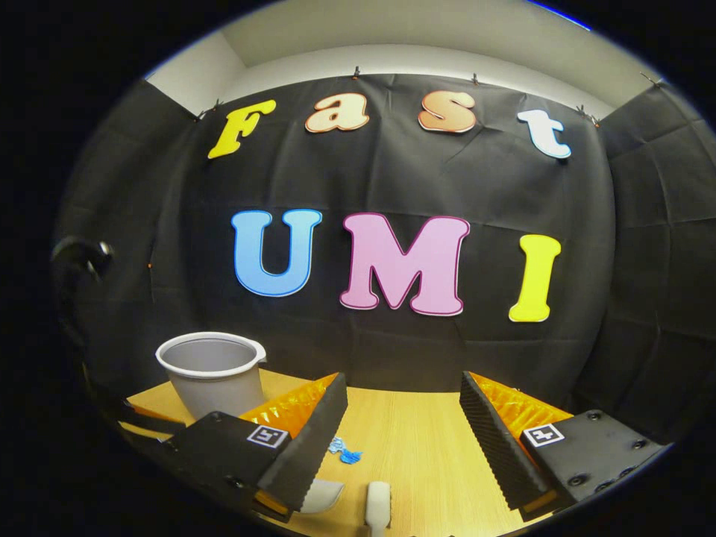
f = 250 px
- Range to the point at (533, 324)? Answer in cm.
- ~52.9 centimetres
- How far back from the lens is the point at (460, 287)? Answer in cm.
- ~56.5 centimetres
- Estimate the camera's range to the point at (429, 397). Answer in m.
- ~0.565 metres
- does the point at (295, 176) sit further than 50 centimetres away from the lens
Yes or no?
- yes
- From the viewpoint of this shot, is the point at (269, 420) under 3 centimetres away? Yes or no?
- no
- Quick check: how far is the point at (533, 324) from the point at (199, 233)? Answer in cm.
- ~114.7 centimetres
